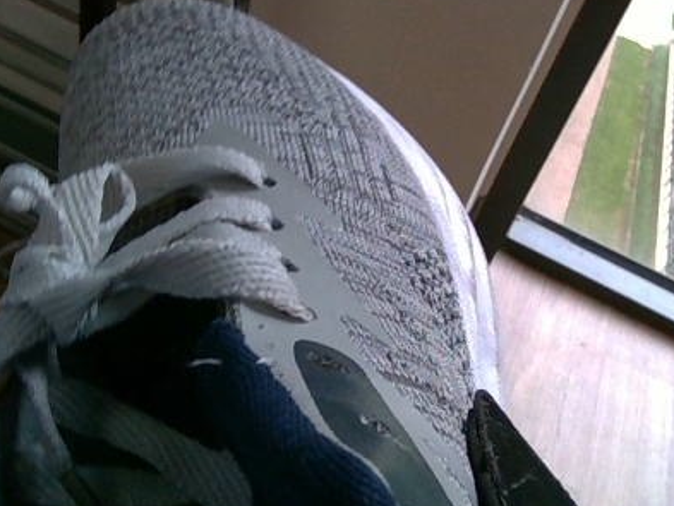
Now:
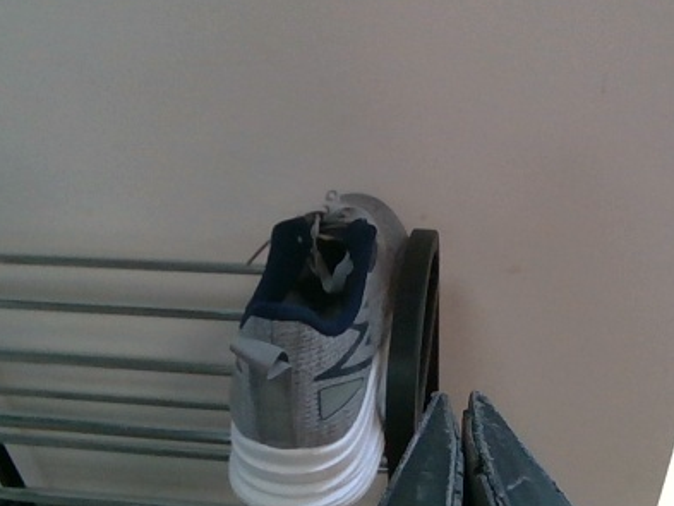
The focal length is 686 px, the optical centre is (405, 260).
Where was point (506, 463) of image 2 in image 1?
on the gripper
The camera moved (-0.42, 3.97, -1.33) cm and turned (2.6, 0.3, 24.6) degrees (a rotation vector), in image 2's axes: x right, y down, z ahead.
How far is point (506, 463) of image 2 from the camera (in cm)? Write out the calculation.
Match in image 1: it moves with the camera, so can't triangulate
Depth ≈ 8.1 cm
